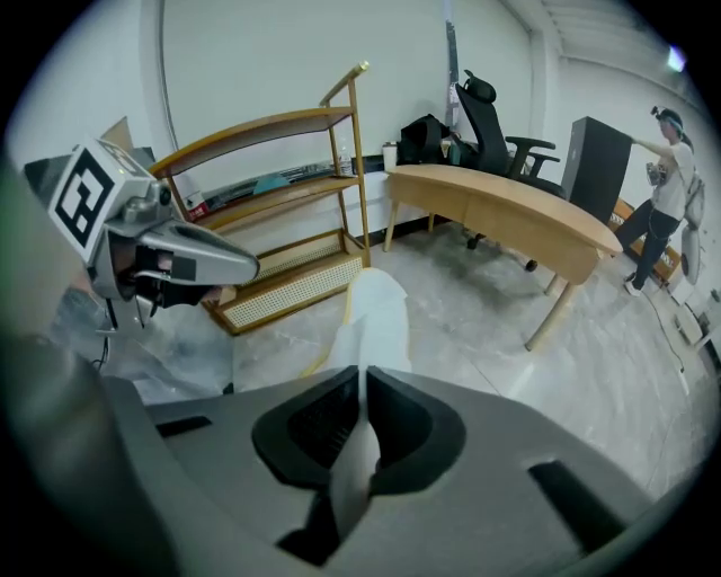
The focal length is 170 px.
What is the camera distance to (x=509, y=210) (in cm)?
35.4

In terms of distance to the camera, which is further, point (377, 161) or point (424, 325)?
point (377, 161)

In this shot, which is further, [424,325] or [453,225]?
[453,225]

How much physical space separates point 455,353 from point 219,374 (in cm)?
80.1

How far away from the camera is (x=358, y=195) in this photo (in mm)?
819

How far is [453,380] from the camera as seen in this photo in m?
0.450

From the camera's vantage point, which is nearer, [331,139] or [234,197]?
[331,139]

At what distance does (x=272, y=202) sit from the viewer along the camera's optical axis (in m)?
0.421

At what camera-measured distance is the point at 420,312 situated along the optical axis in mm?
658

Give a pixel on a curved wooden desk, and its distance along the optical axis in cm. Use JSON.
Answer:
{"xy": [507, 215], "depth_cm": 36.7}

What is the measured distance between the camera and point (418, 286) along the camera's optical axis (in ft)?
2.517

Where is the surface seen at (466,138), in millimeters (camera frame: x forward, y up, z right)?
(1108, 1320, 971)

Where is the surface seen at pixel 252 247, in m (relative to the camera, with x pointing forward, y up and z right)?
(0.732, 0.174, -0.512)

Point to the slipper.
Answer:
(374, 321)

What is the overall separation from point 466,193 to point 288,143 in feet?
2.788

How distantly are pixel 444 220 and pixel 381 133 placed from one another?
805 mm

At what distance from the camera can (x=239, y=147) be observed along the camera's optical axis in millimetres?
426

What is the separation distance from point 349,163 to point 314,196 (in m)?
0.320

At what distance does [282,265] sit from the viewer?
0.840m
